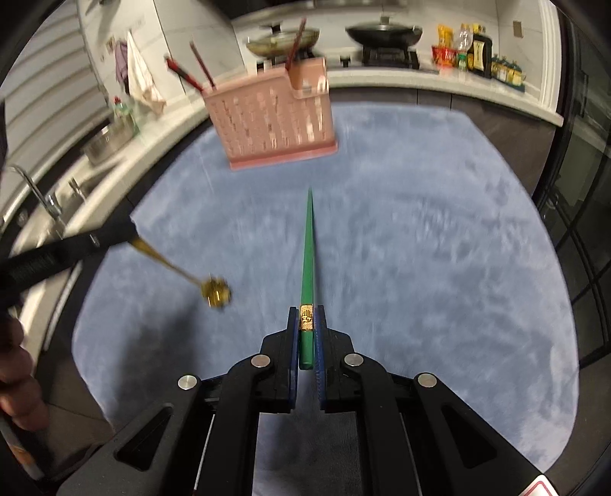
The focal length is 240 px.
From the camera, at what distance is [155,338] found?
0.687 ft

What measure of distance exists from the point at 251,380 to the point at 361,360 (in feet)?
0.125

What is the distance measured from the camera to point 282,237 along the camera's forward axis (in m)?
0.258

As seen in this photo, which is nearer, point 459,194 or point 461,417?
point 461,417

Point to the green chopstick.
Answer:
[307, 260]

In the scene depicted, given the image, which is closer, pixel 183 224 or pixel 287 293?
pixel 287 293

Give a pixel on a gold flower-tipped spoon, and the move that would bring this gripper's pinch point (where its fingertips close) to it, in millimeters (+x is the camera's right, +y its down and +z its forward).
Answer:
(216,292), offset (-89, -2, 87)

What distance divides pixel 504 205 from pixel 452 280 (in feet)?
0.519

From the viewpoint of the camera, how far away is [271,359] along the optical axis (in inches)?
3.07

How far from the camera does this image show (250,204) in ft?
0.996

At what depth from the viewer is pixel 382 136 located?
1.174ft

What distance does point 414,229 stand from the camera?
0.756 feet

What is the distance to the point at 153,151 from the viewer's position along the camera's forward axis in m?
0.460

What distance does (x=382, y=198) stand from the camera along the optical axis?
0.872ft

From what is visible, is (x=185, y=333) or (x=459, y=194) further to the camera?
(x=459, y=194)

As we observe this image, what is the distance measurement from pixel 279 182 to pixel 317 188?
5.9 cm

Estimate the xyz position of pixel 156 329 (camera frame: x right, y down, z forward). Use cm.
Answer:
(-16.7, 8.1, 21.6)

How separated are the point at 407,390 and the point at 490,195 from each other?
0.993 ft

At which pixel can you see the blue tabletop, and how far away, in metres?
(439,267), 0.198 metres

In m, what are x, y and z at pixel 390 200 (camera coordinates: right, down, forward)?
(0.098, -0.065, 0.260)
